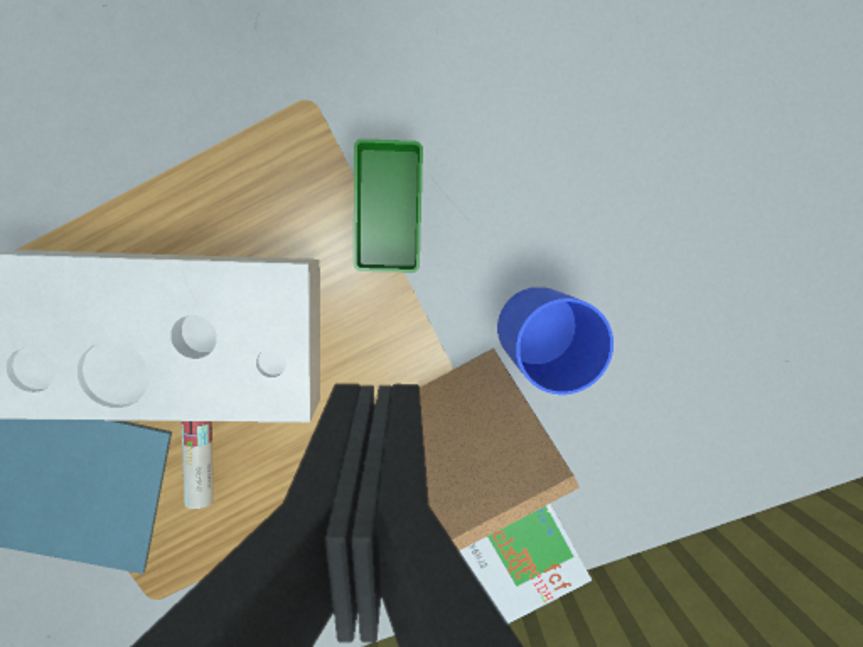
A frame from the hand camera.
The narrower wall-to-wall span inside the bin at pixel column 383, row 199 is 3.5 centimetres.
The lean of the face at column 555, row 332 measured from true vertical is 90°.
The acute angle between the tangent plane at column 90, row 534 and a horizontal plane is 0°.
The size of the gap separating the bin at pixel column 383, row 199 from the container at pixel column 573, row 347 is 6.5 centimetres.
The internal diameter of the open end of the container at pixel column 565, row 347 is 5.3 centimetres.
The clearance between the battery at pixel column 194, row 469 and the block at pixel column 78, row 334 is 0.6 centimetres.
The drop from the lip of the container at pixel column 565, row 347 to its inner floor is 5.9 centimetres.
